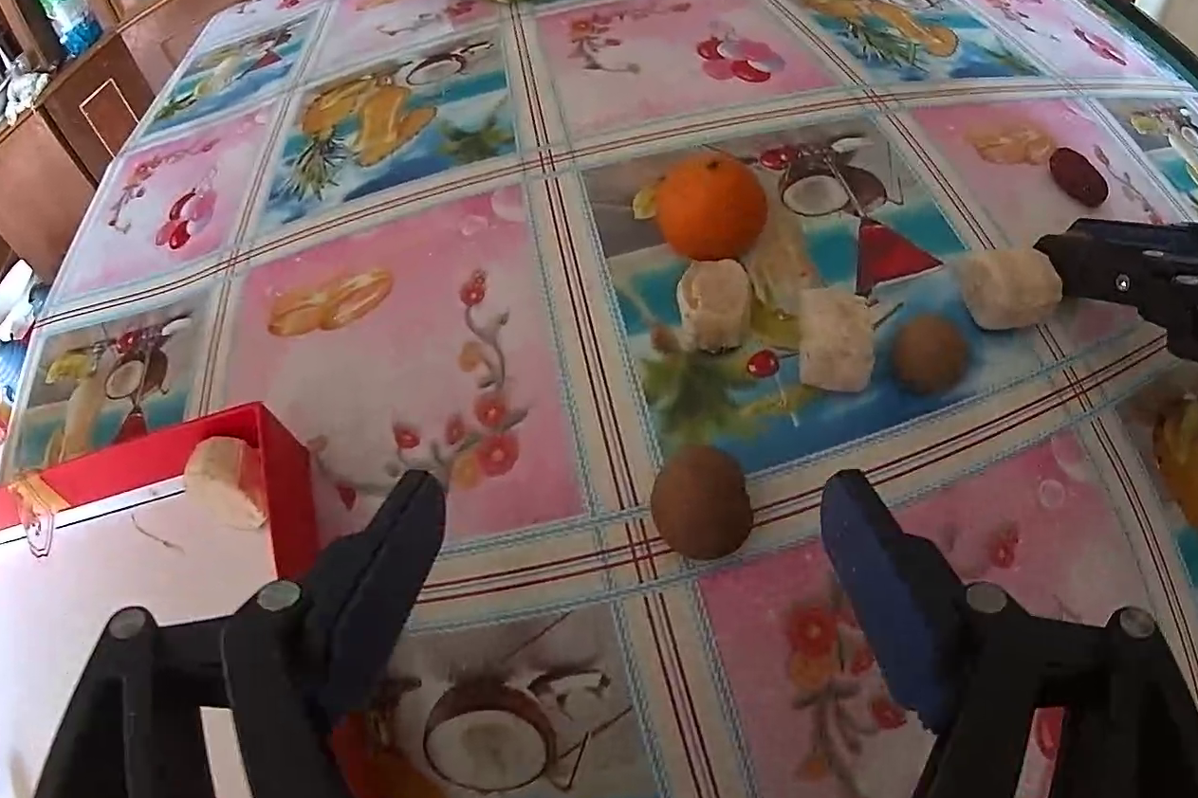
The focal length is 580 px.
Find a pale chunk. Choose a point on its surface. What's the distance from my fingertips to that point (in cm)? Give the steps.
Where the fingertips would meet: pixel (629, 480), depth ≈ 13.1 cm
Pale chunk: pixel (834, 317), depth ≈ 14.1 cm
Ahead = object depth − fingertip depth = 14.1 − 13.1 = 1.0 cm
Right of the fingertips ≈ 5.2 cm
Down from the fingertips ≈ -3.8 cm
Total distance = √(ahead² + right² + down²) = √(1.0² + 5.2² + (-3.8)²) = 6.5 cm
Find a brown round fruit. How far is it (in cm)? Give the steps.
Pixel: (702, 514)
Opposite edges: (651, 514), (747, 493)
Size in pixels = √((747 − 651)² + (514 − 493)²) = 98 px
Physical size ≈ 2.2 cm
Distance from the camera = focal length × physical size ÷ size in pixels = 580 × 2.2 ÷ 98 = 13.0 cm
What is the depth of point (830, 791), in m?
0.096
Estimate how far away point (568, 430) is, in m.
0.156
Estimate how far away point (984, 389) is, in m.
0.149
